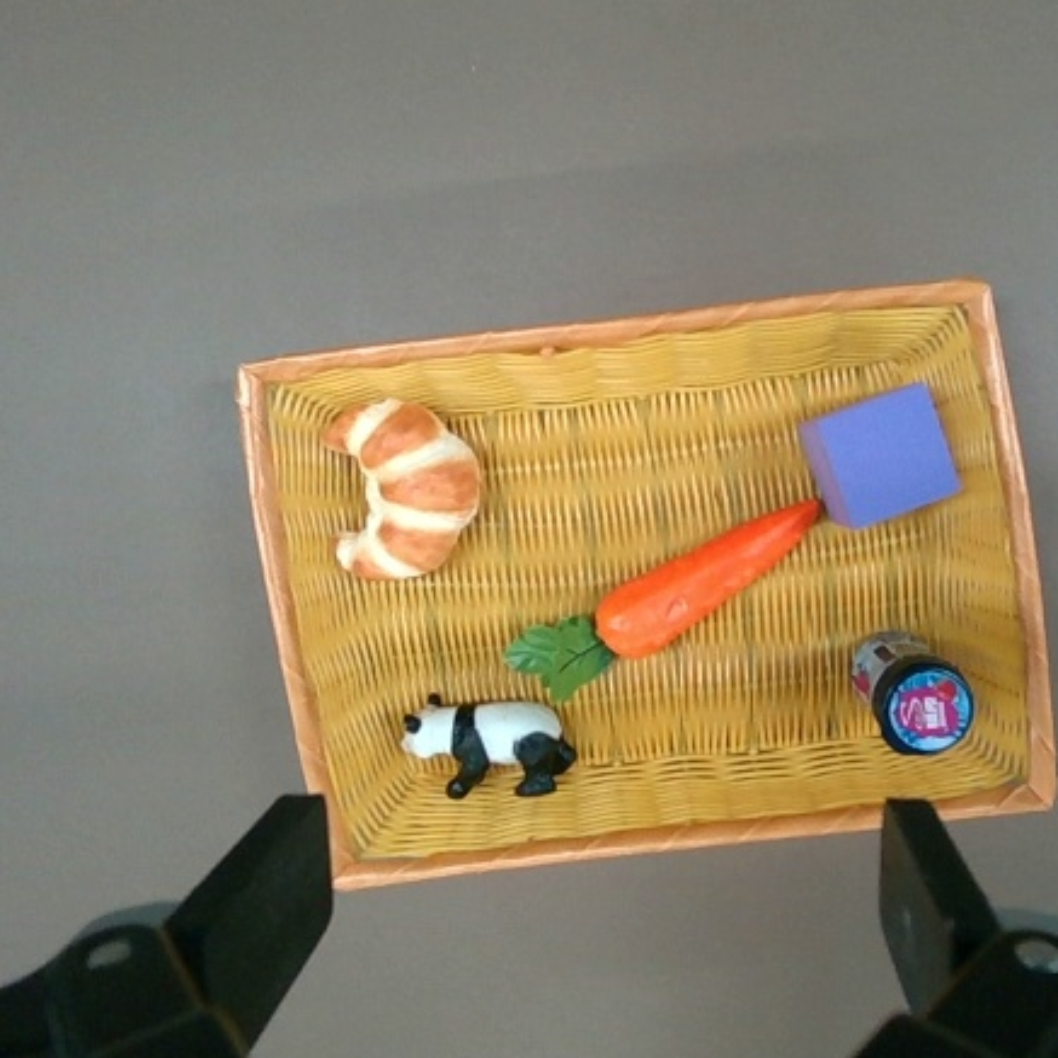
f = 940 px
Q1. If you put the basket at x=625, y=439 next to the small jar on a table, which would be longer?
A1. basket

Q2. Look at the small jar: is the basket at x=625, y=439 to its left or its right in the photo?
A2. left

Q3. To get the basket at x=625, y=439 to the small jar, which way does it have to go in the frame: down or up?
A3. down

